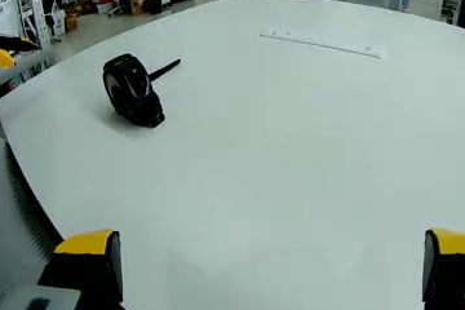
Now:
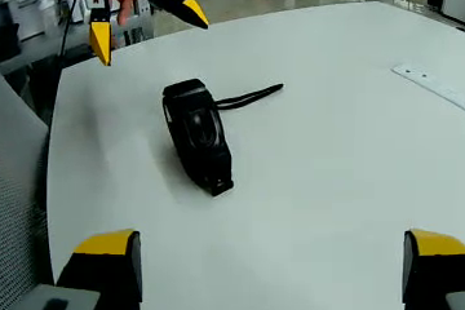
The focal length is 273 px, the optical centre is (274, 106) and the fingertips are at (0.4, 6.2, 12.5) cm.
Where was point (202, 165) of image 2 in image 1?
[142, 107]
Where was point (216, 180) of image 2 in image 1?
[154, 114]
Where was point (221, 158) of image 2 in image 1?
[155, 101]
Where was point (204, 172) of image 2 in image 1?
[145, 113]
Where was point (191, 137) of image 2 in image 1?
[133, 88]
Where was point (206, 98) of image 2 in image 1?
[136, 62]
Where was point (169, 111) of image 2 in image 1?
[113, 76]
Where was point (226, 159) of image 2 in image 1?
[158, 103]
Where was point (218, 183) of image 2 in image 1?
[155, 116]
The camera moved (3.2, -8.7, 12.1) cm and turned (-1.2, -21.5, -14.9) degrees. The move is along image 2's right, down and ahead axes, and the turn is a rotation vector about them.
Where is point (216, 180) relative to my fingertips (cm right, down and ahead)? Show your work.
In image 1: (154, 114)
Lens distortion: small
Corrected for the turn = (154, 114) rotated by (1.2, 21.5, 14.9) degrees = (265, 92)
Parallax in y = 92 − 180 = -88 px
Pixels from centre = 92 − 106 = -14 px
Depth = (focal length × move down − pixels from centre × move ahead) ÷ parallax = (273 × (-8.7) − (-14) × 12.1) ÷ (-88) = (-2375.1 − (-169.4)) ÷ (-88) = -2205.7 ÷ (-88) = 25.1 cm
Right of the camera ≈ -5.5 cm
Down from the camera ≈ 7.0 cm
Offset = (right, down, depth) − fingertips = (-5.5, 7.0, 25.1) − (0.4, 6.2, 12.5) = (-5.9, 0.8, 12.6) cm
Is that point where the fingertips would close? no
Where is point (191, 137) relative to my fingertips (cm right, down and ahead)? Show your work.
In image 1: (133, 88)
Lens distortion: too large to triangulate
Depth ≈ 23.1 cm
Right of the camera ≈ -7.2 cm
Down from the camera ≈ 2.7 cm
Offset = (right, down, depth) − fingertips = (-7.2, 2.7, 23.1) − (0.4, 6.2, 12.5) = (-7.6, -3.5, 10.6) cm
Is that point where the fingertips would close? no
